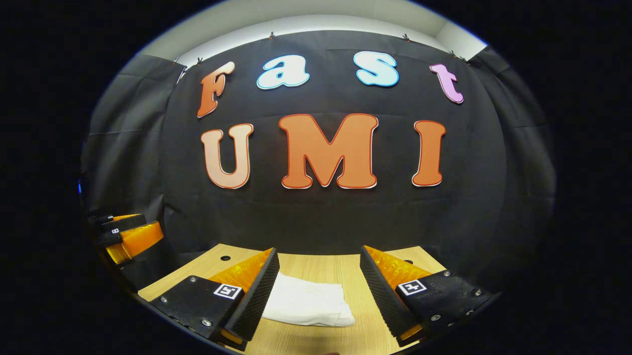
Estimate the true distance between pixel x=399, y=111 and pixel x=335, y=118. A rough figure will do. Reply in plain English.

They're about 244 millimetres apart.

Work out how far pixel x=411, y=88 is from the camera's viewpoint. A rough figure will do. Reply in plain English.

That's 463 millimetres.

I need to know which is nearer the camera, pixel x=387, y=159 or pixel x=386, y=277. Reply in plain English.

That's pixel x=386, y=277.

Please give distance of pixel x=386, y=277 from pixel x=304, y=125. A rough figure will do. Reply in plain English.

It's about 539 millimetres.

